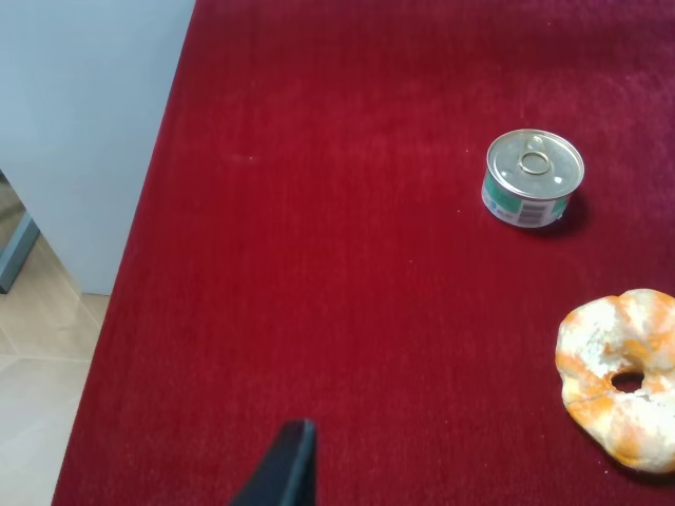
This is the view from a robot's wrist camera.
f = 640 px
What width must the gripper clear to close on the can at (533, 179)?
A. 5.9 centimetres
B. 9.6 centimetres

A.

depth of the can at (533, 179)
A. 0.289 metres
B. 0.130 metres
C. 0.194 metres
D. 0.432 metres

D.

